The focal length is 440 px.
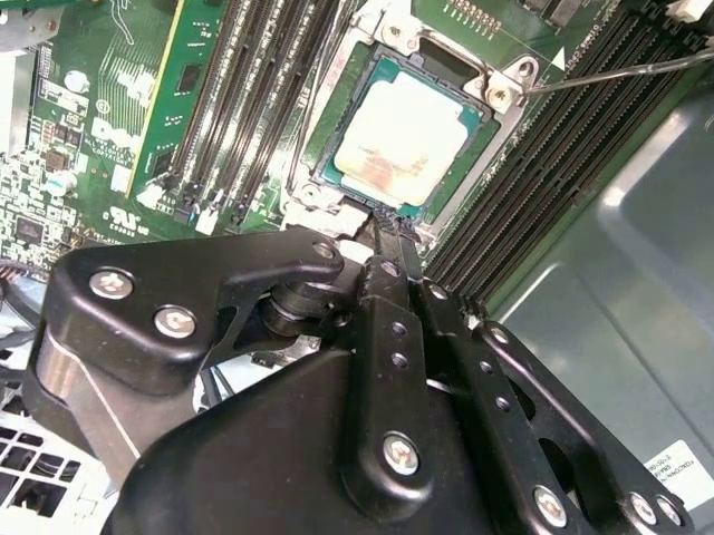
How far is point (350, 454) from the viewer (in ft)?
0.203

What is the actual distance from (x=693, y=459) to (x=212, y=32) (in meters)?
0.198

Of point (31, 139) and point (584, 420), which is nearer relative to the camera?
point (584, 420)

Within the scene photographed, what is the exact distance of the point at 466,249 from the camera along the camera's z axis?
208 millimetres

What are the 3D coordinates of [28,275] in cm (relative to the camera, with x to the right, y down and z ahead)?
(-16.1, 0.5, 21.5)

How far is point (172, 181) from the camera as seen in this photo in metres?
0.180

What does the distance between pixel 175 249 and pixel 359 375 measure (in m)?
0.043

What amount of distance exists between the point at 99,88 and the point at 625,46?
196mm

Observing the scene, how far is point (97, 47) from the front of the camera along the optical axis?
15.9cm

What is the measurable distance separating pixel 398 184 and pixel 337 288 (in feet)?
0.275

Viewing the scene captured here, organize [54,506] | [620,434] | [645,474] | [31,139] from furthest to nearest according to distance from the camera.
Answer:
[54,506], [31,139], [620,434], [645,474]

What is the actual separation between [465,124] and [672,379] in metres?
0.112

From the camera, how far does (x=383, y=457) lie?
0.060 meters

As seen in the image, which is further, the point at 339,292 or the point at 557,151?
the point at 557,151

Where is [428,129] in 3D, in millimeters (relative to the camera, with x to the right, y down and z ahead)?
(28, -52, 170)

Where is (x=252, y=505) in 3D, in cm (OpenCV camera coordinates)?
(-1.2, 2.9, 5.3)

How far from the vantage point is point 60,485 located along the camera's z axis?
8.32 inches

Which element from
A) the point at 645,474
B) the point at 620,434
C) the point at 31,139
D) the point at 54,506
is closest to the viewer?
the point at 645,474

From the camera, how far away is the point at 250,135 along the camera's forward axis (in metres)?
0.176

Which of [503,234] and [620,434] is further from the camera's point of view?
[503,234]

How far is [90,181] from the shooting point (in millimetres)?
188

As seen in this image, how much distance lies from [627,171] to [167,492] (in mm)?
205

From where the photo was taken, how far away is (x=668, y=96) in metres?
0.172
